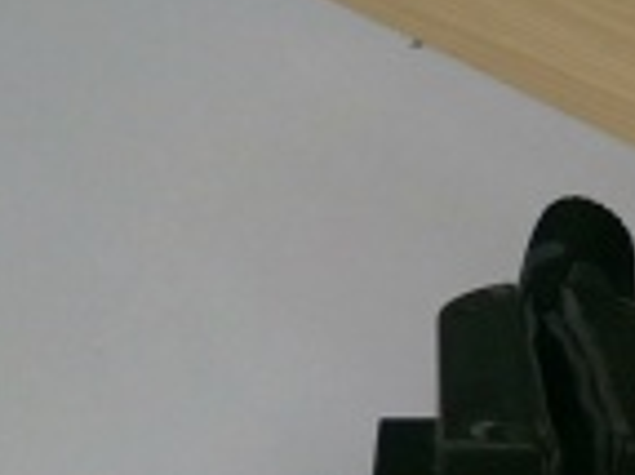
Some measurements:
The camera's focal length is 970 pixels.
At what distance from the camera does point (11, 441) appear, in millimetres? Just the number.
245
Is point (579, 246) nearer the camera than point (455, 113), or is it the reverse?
point (579, 246)
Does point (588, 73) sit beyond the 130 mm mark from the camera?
yes
